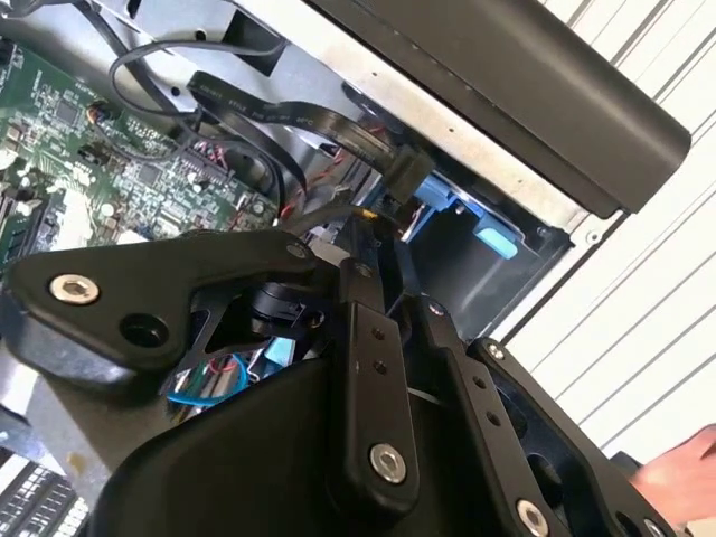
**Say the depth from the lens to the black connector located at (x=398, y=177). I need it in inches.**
4.6 in.

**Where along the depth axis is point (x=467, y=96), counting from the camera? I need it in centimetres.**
13.0 cm.

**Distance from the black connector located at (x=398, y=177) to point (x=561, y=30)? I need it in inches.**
2.7 in.

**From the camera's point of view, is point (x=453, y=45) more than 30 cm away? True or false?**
False.

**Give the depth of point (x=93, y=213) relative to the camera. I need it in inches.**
12.0 in.

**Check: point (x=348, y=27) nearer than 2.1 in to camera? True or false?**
False.

